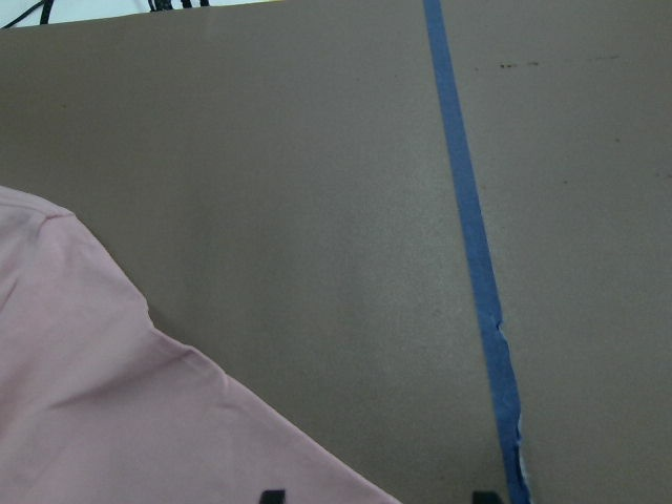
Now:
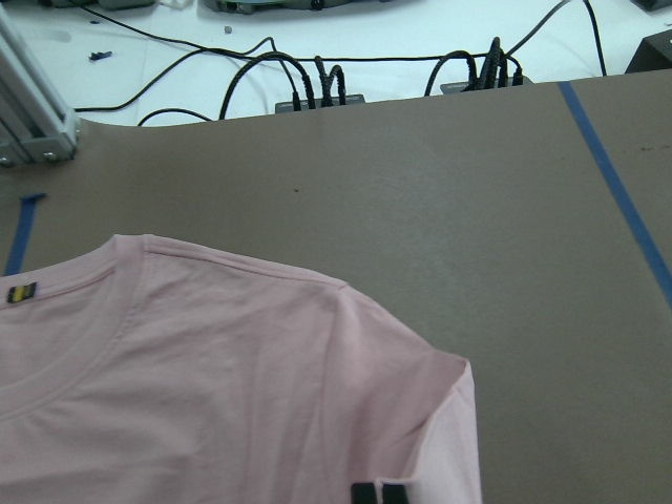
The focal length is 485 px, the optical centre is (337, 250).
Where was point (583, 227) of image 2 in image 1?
[390, 159]
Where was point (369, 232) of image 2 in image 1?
[124, 154]
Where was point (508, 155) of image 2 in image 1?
[329, 71]
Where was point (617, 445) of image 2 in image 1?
[331, 440]
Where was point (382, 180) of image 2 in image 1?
[166, 94]
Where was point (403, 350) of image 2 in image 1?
[107, 297]
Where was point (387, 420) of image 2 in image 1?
[52, 382]
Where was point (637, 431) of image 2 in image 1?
[365, 423]
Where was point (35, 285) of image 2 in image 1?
out of view
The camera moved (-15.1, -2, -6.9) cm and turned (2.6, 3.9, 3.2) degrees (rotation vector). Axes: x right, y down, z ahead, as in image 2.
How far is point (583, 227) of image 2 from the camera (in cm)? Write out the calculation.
Same point in image 1: (390, 159)
Lens distortion: small
With the camera's turn undone = (390, 159) rotated by (-2.6, -3.9, -3.2) degrees = (352, 180)
Parallax in x = 352 - 583 = -231 px
Pixels from centre = 352 - 337 = 15 px
Depth = (focal length * move right - pixels from centre * move ahead) / parallax = (485 * (-15.1) - 15 * (-6.9)) / (-231) = (-7323.5 - (-103.5)) / (-231) = -7220 / (-231) = 31.3 cm
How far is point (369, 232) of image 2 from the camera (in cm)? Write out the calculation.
Same point in image 1: (124, 154)
Lens distortion: small
With the camera's turn undone = (124, 154) rotated by (-2.6, -3.9, -3.2) degrees = (81, 187)
Parallax in x = 81 - 369 = -288 px
Pixels from centre = 81 - 337 = -256 px
Depth = (focal length * move right - pixels from centre * move ahead) / parallax = (485 * (-15.1) - (-256) * (-6.9)) / (-288) = (-7323.5 - 1766.4) / (-288) = -9089.9 / (-288) = 31.6 cm
